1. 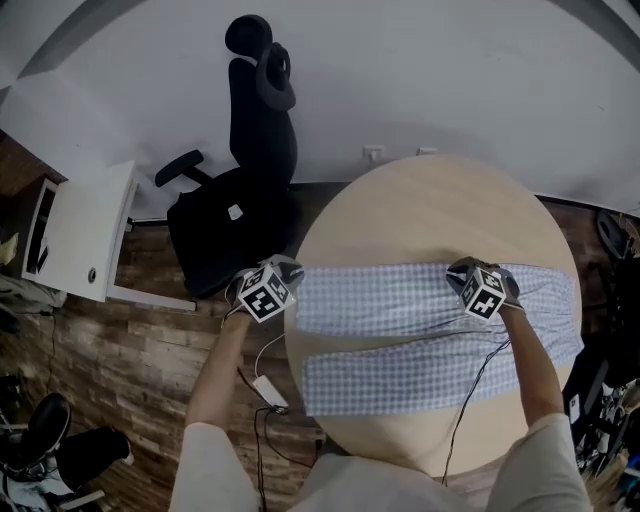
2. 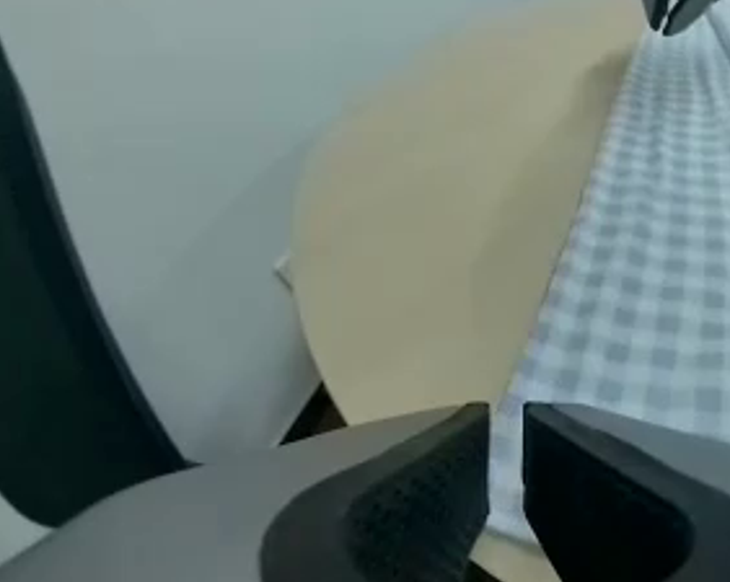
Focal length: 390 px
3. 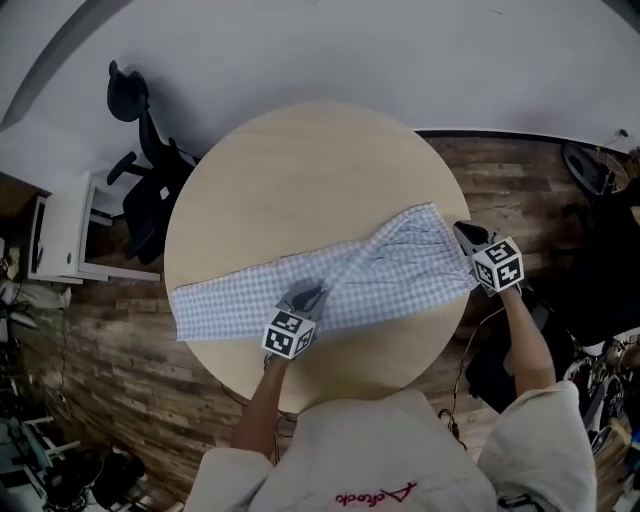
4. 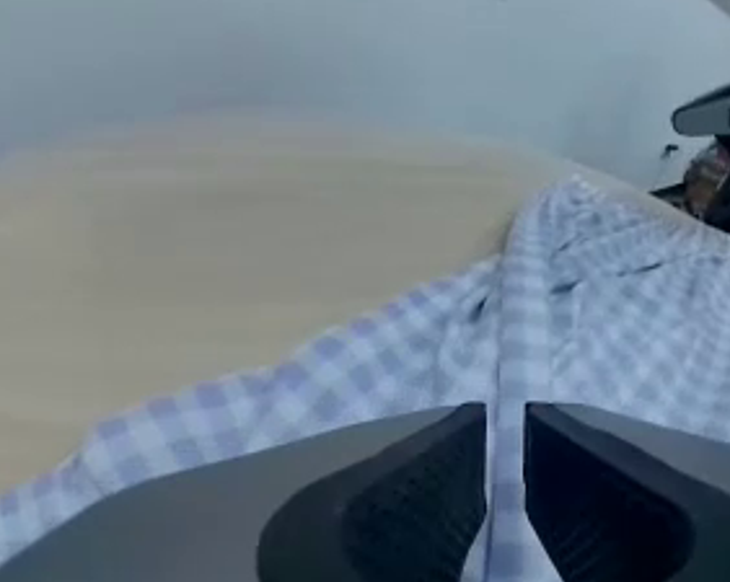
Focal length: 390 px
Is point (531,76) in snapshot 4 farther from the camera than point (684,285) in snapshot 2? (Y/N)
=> Y.
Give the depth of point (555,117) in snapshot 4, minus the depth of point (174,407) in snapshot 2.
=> 47.8 cm.
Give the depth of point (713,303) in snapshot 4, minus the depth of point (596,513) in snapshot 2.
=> 17.1 cm.
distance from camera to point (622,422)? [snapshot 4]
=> 8.5 cm.
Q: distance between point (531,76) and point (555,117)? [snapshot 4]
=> 23.0 cm.
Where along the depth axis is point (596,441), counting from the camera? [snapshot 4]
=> 8.1 cm.
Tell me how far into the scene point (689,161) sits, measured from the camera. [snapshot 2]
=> 19.8 cm.
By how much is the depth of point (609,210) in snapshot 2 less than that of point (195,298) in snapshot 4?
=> 6.5 cm.
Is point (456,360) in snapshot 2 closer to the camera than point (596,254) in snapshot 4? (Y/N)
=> Y.
